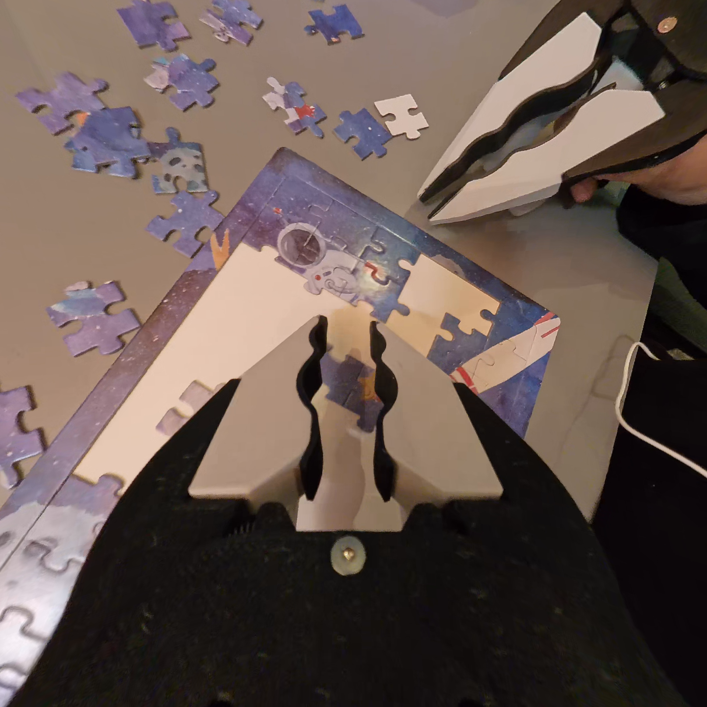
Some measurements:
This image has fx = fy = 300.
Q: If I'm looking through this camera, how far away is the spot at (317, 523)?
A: Close to 5.8 inches.
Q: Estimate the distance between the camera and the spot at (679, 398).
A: Roughly 7.6 inches.
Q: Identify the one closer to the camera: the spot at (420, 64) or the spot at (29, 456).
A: The spot at (29, 456) is closer.
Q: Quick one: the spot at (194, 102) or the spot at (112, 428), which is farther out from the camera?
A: The spot at (194, 102), by depth.
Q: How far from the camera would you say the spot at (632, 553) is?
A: The depth is 6.6 inches.
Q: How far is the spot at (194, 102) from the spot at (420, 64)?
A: My estimate is 6.5 inches.
